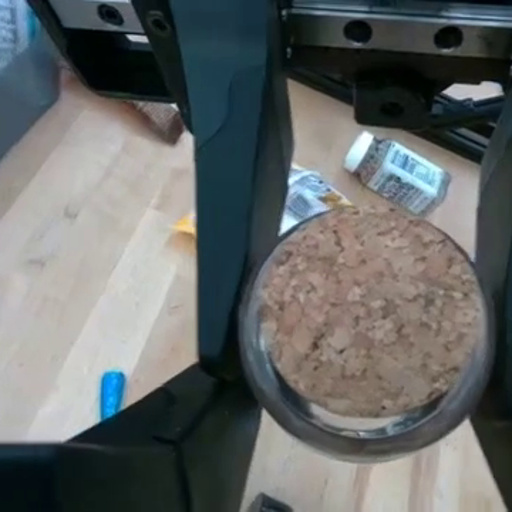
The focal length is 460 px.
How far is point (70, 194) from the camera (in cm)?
38.6
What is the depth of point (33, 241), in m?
0.358
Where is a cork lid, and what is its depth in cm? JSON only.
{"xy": [373, 315], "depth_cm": 6.1}
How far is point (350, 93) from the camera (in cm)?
54.0
